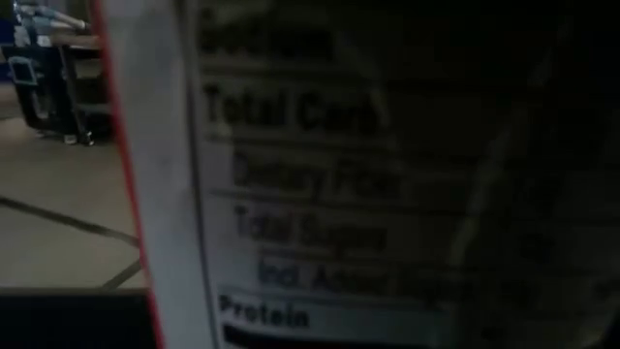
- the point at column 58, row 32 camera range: 312.2 cm.
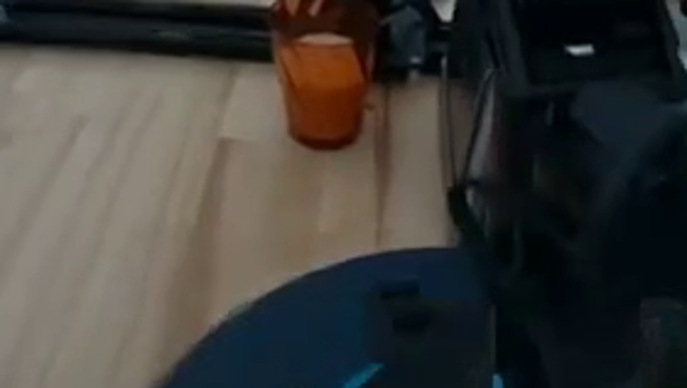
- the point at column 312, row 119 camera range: 69.4 cm.
